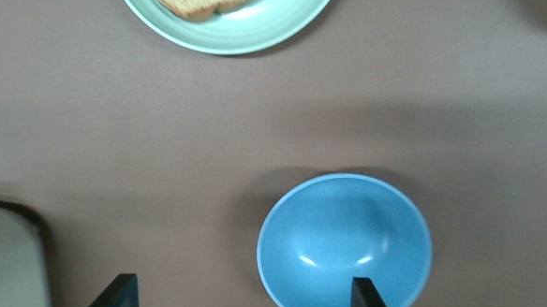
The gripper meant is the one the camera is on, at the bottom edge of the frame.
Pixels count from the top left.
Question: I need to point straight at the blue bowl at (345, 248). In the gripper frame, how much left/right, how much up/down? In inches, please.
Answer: Go 3.1 in right and 1.3 in down.

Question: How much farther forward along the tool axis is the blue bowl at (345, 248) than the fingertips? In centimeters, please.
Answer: Something like 16.0 cm.

